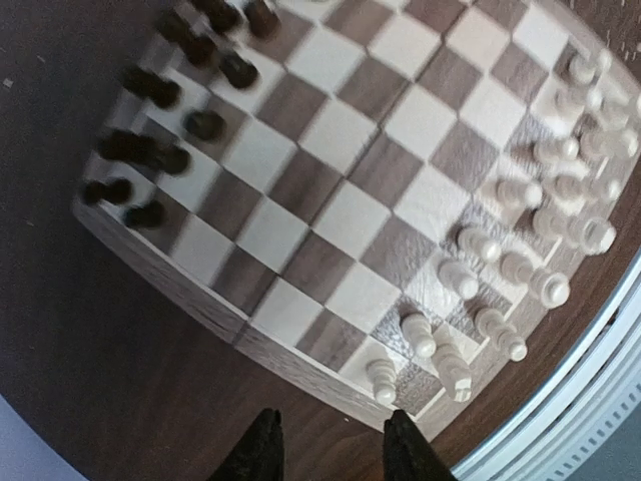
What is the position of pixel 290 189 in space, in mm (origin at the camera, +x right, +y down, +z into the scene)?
(-19, -31, 168)

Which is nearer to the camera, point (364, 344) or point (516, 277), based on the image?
point (516, 277)

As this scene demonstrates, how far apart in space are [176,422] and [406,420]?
235 millimetres

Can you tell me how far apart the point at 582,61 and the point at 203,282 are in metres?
0.251

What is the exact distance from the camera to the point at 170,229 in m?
0.177

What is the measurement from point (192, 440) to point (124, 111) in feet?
0.838

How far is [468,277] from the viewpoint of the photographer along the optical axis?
146 millimetres

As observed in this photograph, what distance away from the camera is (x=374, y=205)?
0.547ft

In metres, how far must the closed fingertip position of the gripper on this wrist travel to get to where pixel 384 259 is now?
0.096

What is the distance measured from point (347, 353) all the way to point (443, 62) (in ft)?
0.543

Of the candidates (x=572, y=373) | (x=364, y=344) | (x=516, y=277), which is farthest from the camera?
(x=572, y=373)

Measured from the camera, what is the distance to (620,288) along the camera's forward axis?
0.189m

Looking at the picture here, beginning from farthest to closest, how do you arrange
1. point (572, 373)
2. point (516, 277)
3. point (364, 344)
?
point (572, 373), point (364, 344), point (516, 277)

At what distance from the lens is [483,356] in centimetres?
18.0

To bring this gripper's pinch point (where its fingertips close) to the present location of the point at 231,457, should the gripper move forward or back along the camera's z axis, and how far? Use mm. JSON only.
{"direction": "back", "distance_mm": 27}

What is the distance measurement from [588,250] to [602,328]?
0.144 meters

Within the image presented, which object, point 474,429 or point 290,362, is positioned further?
point 474,429

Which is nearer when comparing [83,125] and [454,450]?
[83,125]

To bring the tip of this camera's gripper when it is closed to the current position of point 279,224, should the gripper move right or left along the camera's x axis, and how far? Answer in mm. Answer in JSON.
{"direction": "left", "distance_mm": 27}

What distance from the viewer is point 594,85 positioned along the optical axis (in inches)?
5.60

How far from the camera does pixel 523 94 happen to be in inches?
5.85

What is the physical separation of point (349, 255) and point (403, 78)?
9.5 centimetres

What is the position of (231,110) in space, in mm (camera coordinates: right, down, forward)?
(-51, -73, 162)

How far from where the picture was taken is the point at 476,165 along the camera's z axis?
0.521ft

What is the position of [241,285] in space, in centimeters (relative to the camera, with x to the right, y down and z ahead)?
(-4.8, 1.9, 18.0)

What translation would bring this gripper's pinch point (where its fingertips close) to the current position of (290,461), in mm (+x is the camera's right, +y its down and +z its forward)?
(-32, 117, 142)

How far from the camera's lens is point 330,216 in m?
0.169
